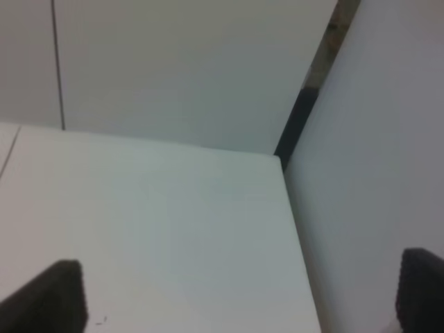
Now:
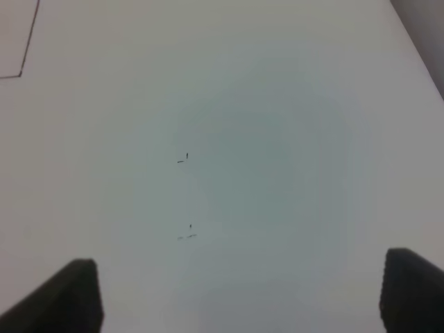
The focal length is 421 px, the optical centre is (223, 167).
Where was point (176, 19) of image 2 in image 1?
[127, 190]
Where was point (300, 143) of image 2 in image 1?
[201, 321]
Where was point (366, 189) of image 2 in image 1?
out of view
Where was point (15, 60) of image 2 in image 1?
out of view
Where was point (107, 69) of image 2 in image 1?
[60, 228]
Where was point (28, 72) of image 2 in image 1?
out of view
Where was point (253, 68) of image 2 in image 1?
[179, 245]
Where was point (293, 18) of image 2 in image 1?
[218, 205]
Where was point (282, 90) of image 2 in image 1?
[197, 270]
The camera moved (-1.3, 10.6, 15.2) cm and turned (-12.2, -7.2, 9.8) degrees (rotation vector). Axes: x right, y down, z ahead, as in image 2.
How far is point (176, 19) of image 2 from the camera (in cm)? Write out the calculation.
In image 1: (127, 190)
Lens distortion: small
Without the rotation = (127, 190) rotated by (12.2, 7.2, -9.8) degrees = (178, 112)
Parallax in y = 112 - 19 = 93 px
Pixels from centre = 112 - 167 = -55 px
Depth = (focal length * move down - pixels from centre * move ahead) / parallax = (421 * 10.6 - (-55) * 15.2) / 93 = (4462.6 - (-836)) / 93 = 5298.6 / 93 = 57.0 cm
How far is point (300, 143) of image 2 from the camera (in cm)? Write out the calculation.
In image 1: (201, 321)
Lens distortion: small
Without the rotation = (201, 321) rotated by (12.2, 7.2, -9.8) degrees = (272, 223)
Parallax in y = 223 - 143 = 80 px
Pixels from centre = 223 - 167 = 56 px
Depth = (focal length * move down - pixels from centre * move ahead) / parallax = (421 * 10.6 - 56 * 15.2) / 80 = (4462.6 - 851.2) / 80 = 3611.4 / 80 = 45.1 cm
